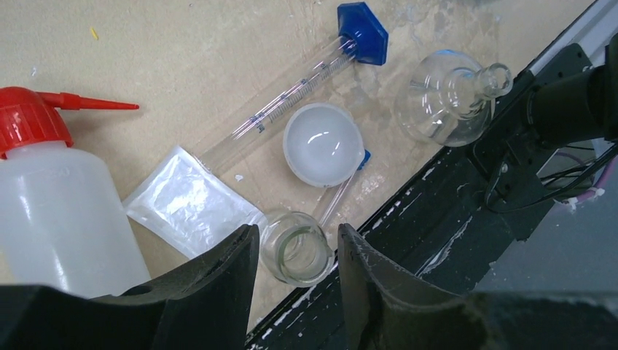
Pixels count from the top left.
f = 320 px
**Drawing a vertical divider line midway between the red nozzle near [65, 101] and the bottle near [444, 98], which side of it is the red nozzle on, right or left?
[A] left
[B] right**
[A] left

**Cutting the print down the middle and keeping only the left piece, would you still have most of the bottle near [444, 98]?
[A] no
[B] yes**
[A] no

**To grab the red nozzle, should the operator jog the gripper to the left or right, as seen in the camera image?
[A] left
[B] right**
[A] left

